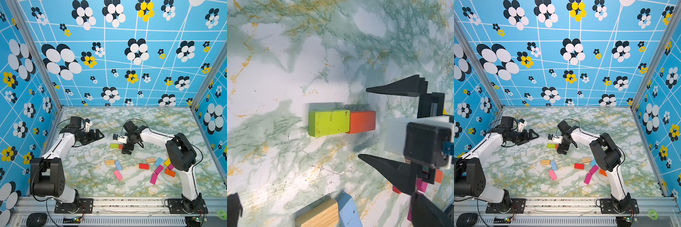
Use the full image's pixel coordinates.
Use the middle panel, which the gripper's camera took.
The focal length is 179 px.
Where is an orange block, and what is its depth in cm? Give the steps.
Position in the image: (362, 121)
Endpoints: (361, 111), (361, 132)
Apparent span = 132 - 111 = 21 px
Physical span ≈ 3.0 cm
Distance from the camera = focal length * physical span / apparent span = 179 * 3.0 / 21 = 25.6 cm
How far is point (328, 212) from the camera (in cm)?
24.0
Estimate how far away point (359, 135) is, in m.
0.29
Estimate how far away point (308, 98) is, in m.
0.23
